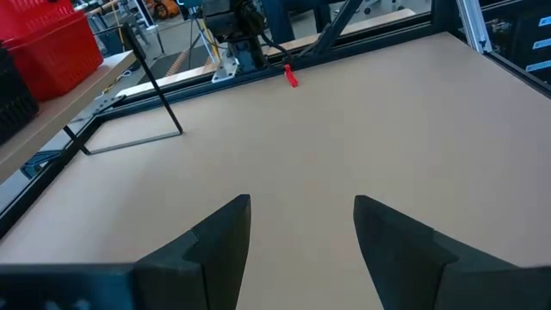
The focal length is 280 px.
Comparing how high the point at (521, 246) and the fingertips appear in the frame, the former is lower.
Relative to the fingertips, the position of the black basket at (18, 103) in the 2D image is higher.
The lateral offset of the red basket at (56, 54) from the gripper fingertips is 25.8 cm to the left.
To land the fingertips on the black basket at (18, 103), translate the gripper 25.4 cm to the left, 1.4 cm up and 16.3 cm forward.
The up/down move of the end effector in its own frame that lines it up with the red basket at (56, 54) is 5.8 cm up.
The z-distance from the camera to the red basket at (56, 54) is 30.7 cm.
